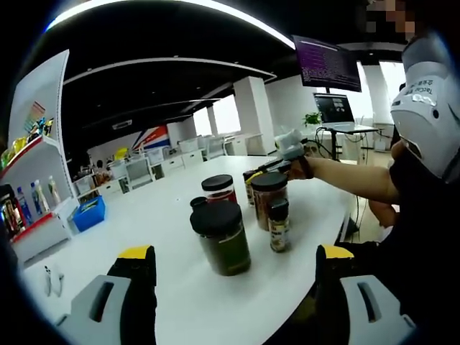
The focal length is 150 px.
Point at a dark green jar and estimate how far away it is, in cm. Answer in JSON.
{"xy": [221, 237], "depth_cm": 20.6}
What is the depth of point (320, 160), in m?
0.388
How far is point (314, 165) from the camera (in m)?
0.392
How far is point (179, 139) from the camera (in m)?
6.347
